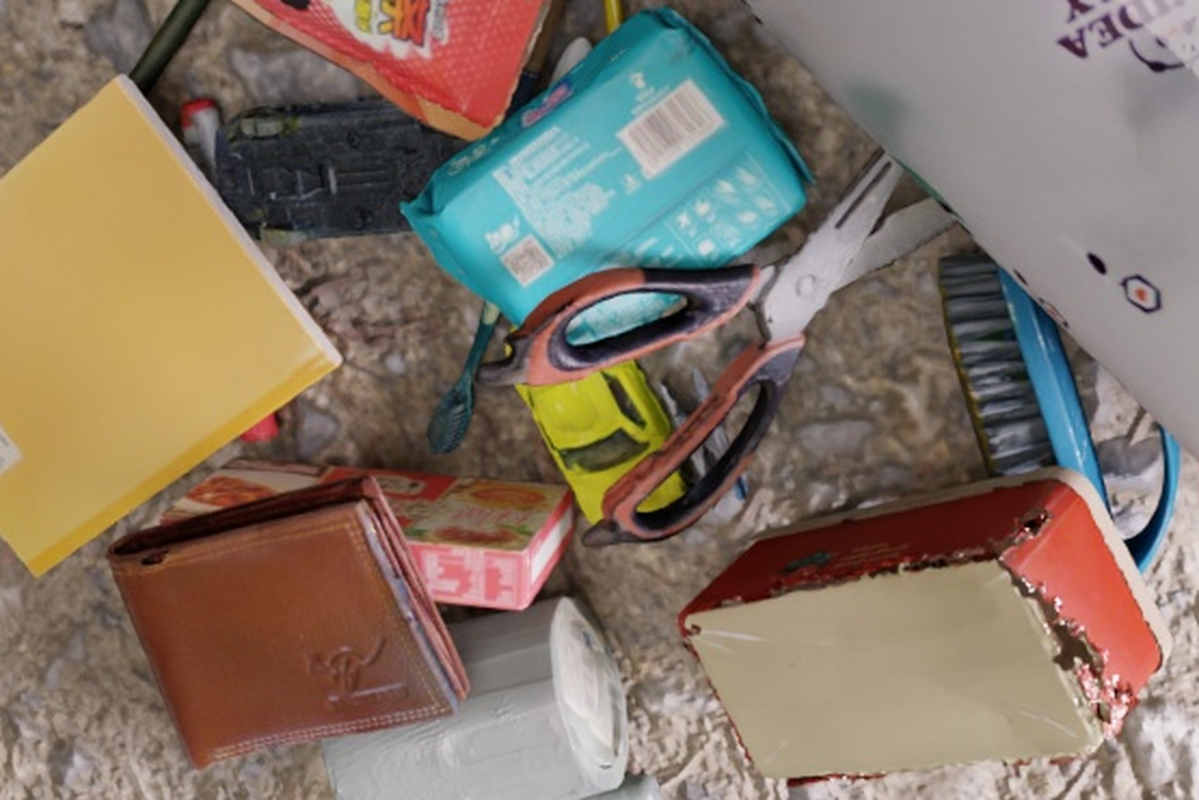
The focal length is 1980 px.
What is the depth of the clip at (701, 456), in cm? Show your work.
Opposite edges: (669, 376), (726, 520)
True size ≈ 6.2 cm
Size in pixels = √((726 − 669)² + (520 − 376)²) = 155 px
Distance from the camera = focal length × true size ÷ size in pixels = 1980 × 6.2 ÷ 155 = 79.2 cm
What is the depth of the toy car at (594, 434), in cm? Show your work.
Opposite edges: (611, 366), (652, 511)
True size ≈ 6.0 cm
Size in pixels = √((652 − 611)² + (511 − 366)²) = 151 px
Distance from the camera = focal length × true size ÷ size in pixels = 1980 × 6.0 ÷ 151 = 78.7 cm
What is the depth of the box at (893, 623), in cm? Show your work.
Opposite edges: (709, 685), (1148, 592)
True size ≈ 16.5 cm
Size in pixels = √((1148 − 709)² + (685 − 592)²) = 449 px
Distance from the camera = focal length × true size ÷ size in pixels = 1980 × 16.5 ÷ 449 = 72.8 cm
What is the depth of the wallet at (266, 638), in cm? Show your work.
Opposite edges: (148, 664), (429, 592)
True size ≈ 11.1 cm
Size in pixels = √((429 − 148)² + (664 − 592)²) = 290 px
Distance from the camera = focal length × true size ÷ size in pixels = 1980 × 11.1 ÷ 290 = 75.8 cm
